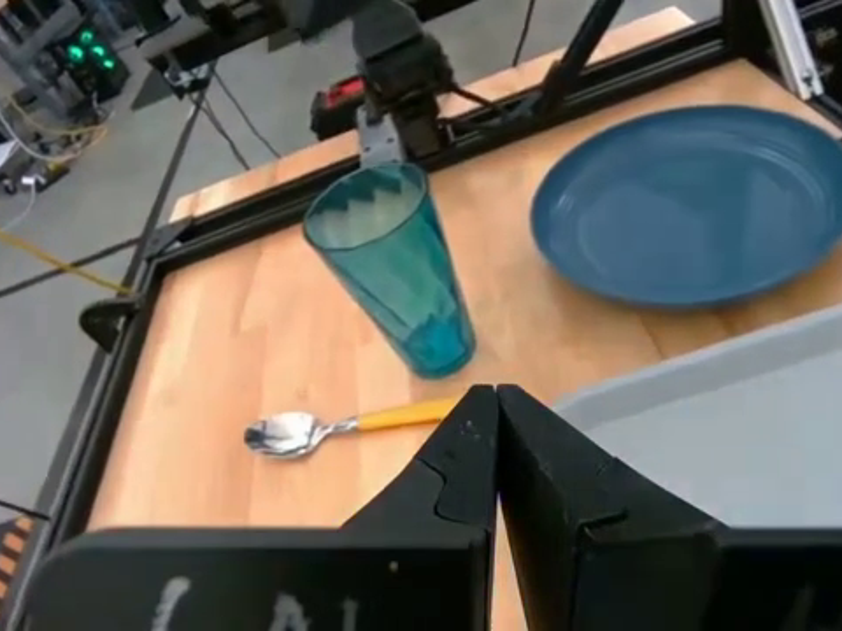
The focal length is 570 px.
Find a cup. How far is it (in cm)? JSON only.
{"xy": [411, 300], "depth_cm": 38.7}
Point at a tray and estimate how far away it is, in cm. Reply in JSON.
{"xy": [820, 426], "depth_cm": 33.9}
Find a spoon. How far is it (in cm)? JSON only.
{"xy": [286, 435], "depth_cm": 45.4}
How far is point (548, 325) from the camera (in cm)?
46.1
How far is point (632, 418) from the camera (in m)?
0.381
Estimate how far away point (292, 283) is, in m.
0.613
